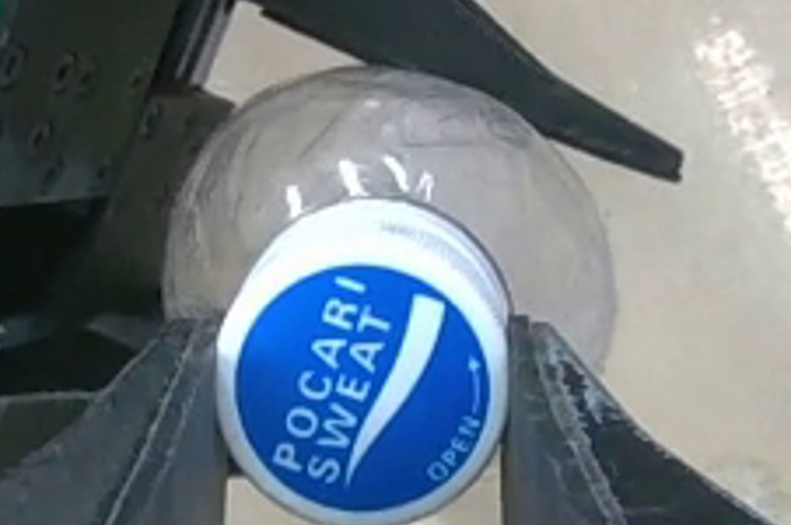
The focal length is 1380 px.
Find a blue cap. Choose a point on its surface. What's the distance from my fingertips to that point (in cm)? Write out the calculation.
Where the fingertips would meet: pixel (368, 351), depth ≈ 14.9 cm
Blue cap: pixel (355, 365), depth ≈ 13.1 cm
Forward = object depth − fingertip depth = 13.1 − 14.9 = -1.8 cm
Right of the fingertips ≈ -0.1 cm
Down from the fingertips ≈ -0.1 cm
Distance = √(forward² + right² + down²) = √((-1.8)² + (-0.1)² + (-0.1)²) = 1.8 cm
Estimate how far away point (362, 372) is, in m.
0.130
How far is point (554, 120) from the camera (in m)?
0.222
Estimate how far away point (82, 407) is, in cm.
19.2
